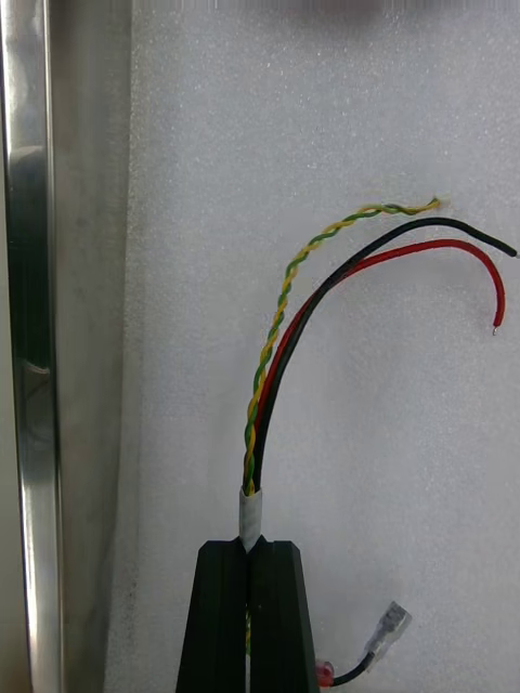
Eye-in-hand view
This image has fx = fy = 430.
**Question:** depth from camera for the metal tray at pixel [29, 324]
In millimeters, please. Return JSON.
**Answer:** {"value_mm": 104}

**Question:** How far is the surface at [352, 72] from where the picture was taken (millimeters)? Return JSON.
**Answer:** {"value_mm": 112}

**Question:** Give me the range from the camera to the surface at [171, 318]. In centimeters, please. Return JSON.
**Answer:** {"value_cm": 12.7}

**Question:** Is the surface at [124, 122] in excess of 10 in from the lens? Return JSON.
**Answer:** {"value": false}

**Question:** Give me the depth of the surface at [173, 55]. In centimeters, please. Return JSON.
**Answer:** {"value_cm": 11.4}

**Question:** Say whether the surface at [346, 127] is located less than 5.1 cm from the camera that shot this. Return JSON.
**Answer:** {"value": false}

